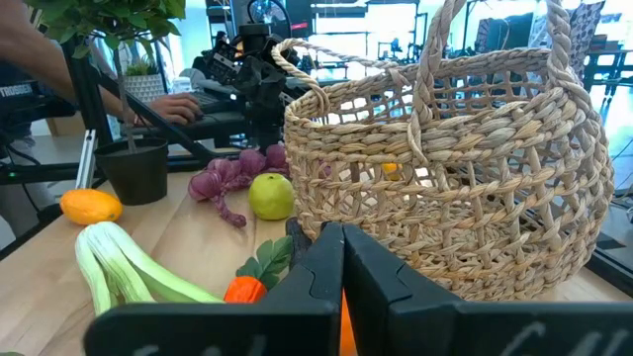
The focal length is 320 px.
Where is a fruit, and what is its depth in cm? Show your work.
Location: (271, 202)
Endpoints: (271, 173), (271, 220)
Span in pixels = 220 − 173 = 47 px
Physical span ≈ 7.3 cm
Depth = focal length × physical span ÷ span in pixels = 320 × 7.3 ÷ 47 = 49.7 cm
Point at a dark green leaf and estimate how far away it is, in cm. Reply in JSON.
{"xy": [113, 41], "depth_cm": 48.2}
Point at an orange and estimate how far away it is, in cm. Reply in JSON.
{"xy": [91, 207], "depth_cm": 48.5}
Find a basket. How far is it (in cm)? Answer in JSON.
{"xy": [458, 162], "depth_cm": 21.4}
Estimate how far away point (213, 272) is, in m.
0.382
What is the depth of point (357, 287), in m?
0.082
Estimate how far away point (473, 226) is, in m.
0.220
